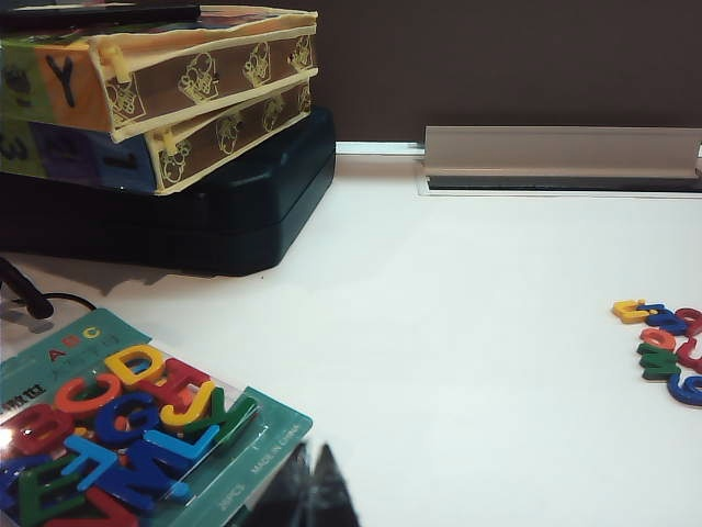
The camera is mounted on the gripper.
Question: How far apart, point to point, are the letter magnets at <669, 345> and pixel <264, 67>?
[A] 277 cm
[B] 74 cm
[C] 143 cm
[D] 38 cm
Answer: [D]

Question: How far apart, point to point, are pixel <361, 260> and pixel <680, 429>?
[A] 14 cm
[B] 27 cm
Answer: [B]

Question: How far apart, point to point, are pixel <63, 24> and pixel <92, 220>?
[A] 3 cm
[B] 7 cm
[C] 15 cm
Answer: [C]

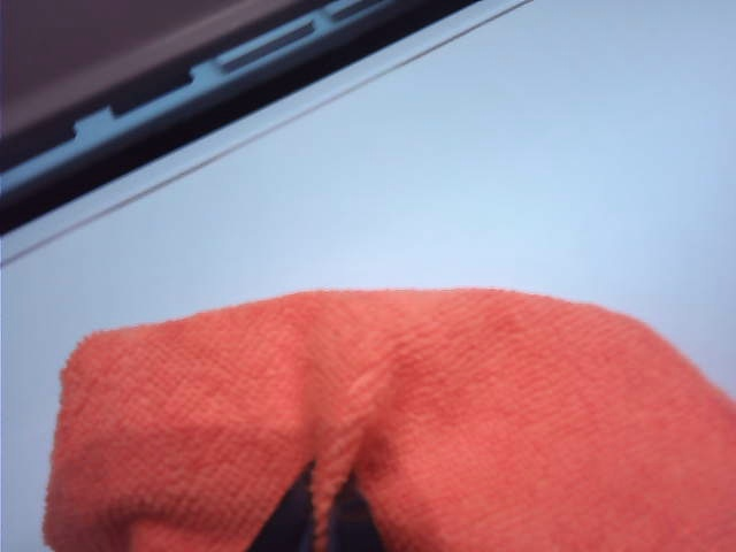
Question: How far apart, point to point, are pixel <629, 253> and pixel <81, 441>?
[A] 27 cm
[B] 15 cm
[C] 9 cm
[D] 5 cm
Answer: [B]

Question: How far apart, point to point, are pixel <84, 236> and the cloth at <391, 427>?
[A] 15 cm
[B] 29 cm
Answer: [A]

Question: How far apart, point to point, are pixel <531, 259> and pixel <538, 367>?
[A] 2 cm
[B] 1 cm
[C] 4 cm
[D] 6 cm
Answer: [D]

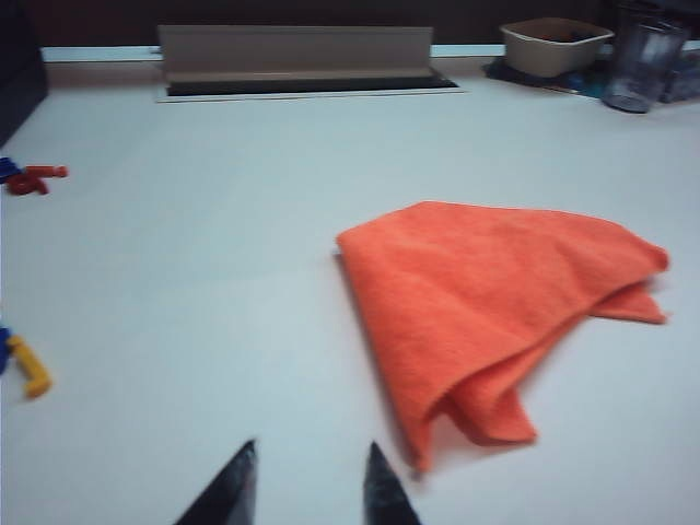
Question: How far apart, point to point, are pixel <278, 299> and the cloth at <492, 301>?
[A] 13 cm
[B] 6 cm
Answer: [A]

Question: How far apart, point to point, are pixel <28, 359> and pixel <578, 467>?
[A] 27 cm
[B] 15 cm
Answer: [A]

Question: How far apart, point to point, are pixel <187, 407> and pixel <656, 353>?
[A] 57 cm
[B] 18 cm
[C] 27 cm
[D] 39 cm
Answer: [C]

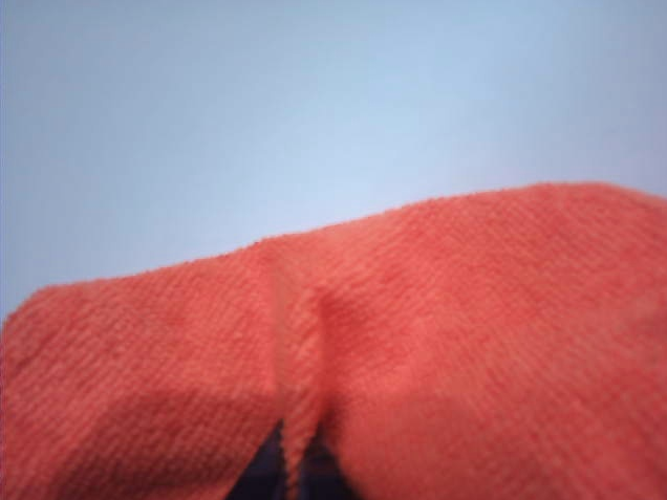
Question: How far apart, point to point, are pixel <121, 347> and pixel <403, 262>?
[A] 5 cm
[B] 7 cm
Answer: [B]

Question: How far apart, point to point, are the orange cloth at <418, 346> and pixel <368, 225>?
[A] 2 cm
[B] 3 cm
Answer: [B]

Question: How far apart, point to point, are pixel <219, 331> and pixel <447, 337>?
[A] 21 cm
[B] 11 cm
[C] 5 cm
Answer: [C]

